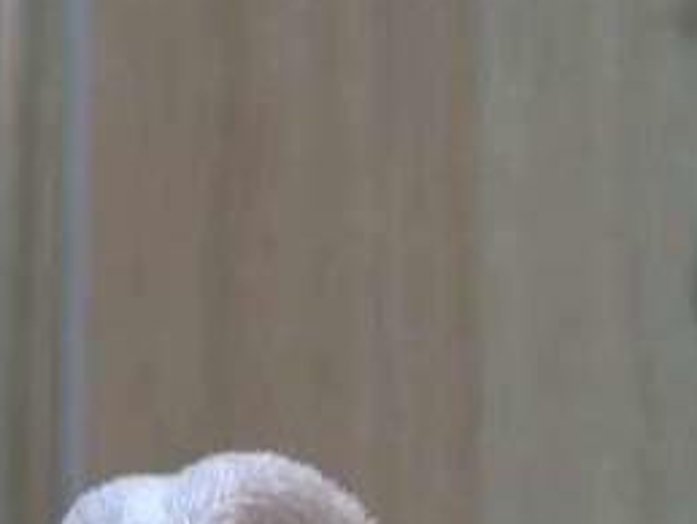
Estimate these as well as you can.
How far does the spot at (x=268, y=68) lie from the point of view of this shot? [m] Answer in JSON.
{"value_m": 1.17}
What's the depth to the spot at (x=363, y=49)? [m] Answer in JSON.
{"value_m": 1.27}
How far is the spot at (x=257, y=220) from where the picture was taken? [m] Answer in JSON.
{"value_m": 1.13}
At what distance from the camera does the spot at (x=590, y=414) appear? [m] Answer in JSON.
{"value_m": 1.18}
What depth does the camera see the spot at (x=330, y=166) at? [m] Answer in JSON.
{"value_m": 1.21}
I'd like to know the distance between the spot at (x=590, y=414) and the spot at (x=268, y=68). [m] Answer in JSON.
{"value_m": 0.52}
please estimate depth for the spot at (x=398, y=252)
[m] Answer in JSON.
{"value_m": 1.27}
